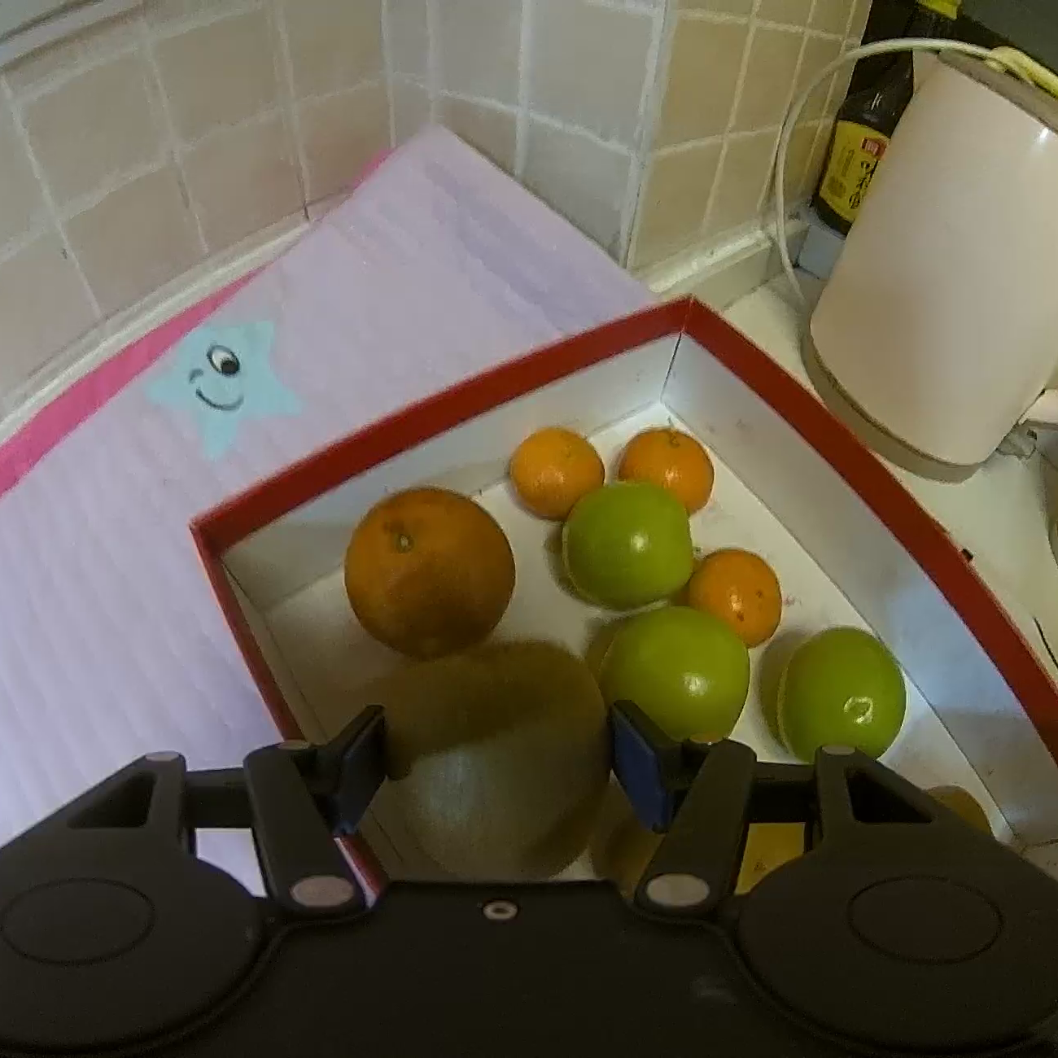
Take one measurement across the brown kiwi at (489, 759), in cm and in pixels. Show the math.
True span ≈ 4.6 cm
Edges: (395, 768), (608, 750)
Span in pixels = √((608 − 395)² + (768 − 750)²) = 214 px
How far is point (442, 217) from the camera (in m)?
0.280
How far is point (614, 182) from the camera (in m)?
0.250
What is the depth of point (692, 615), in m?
0.190
